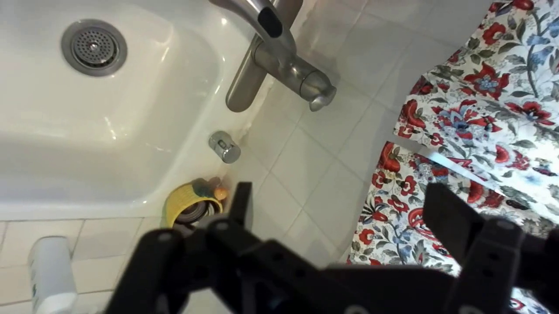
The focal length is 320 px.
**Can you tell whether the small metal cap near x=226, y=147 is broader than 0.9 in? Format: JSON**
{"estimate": true}

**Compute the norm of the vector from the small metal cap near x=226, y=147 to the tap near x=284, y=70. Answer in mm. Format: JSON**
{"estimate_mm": 200}

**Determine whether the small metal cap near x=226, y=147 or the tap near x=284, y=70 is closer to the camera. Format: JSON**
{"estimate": "tap"}

